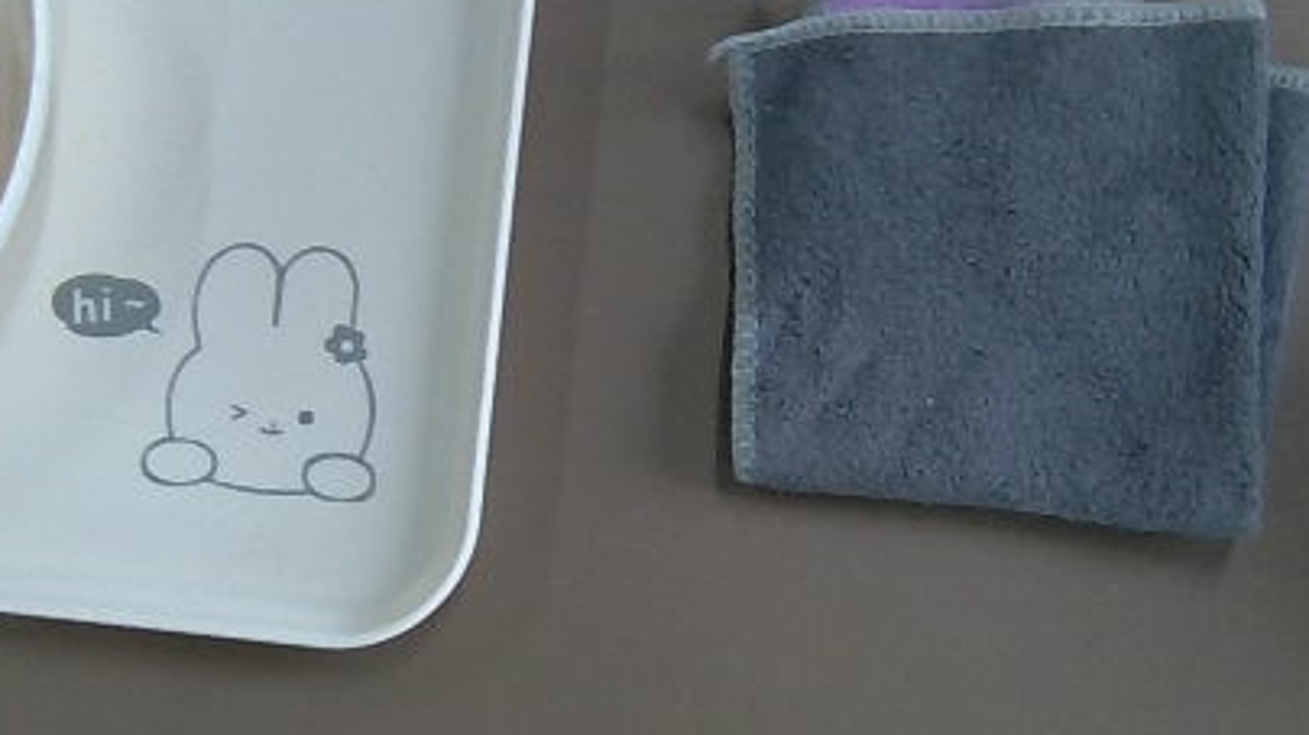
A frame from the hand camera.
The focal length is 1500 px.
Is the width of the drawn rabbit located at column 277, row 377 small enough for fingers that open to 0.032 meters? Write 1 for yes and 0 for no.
0
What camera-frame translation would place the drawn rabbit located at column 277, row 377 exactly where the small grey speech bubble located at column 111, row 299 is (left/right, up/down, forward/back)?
0.043 meters to the left, 0.020 meters up and 0.005 meters forward.
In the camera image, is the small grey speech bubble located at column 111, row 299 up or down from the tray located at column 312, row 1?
Down.
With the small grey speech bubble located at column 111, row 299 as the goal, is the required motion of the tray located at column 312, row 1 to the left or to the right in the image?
Left.
